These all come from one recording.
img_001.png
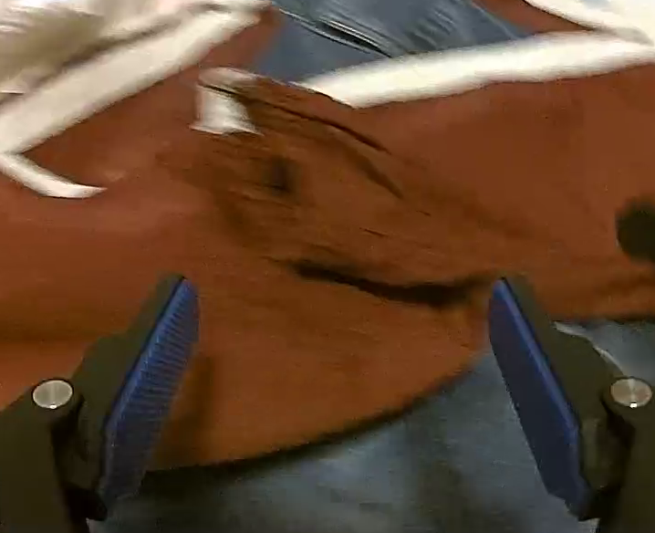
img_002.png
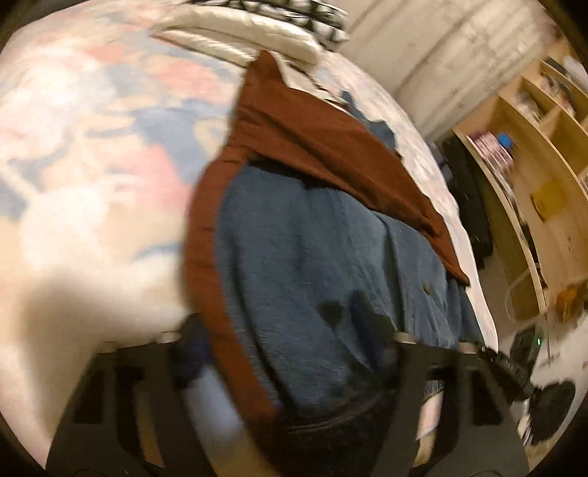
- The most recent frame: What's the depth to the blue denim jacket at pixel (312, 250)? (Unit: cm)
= 14.3
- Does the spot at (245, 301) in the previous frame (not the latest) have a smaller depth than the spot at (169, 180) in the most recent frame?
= No
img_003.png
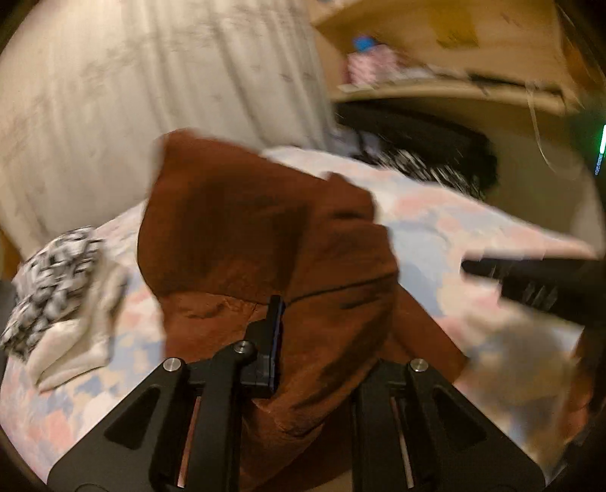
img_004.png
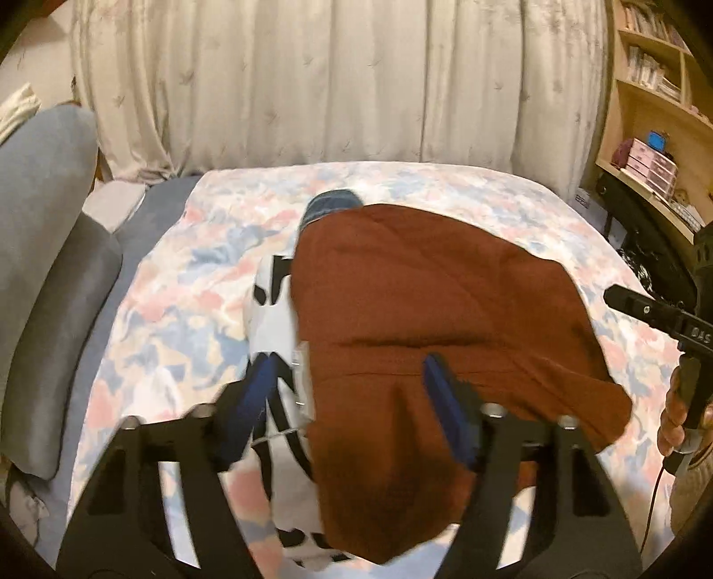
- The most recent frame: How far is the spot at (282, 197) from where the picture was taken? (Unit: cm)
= 71.7
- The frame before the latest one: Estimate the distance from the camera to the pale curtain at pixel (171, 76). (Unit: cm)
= 89.7
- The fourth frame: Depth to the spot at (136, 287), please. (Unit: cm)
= 44.0
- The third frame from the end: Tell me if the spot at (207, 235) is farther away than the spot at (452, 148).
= No
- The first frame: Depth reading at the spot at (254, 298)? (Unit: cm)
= 24.7
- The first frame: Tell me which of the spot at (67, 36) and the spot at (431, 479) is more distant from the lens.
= spot at (67, 36)
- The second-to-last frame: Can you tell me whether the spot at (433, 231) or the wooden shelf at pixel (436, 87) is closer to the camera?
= spot at (433, 231)
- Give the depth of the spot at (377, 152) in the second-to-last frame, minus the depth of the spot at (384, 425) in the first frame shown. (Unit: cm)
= 87.2
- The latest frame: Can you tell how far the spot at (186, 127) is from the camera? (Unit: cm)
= 81.6
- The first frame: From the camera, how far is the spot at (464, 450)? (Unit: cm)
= 23.0
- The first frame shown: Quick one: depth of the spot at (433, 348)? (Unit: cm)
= 24.8
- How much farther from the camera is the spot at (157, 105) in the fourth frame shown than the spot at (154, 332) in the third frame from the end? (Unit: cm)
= 63.4
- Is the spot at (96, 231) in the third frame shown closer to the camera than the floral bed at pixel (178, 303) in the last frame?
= No
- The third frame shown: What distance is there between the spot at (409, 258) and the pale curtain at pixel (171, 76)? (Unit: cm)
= 138.9
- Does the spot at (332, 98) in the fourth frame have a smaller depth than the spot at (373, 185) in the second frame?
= No
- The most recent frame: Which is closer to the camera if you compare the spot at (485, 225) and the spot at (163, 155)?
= spot at (485, 225)
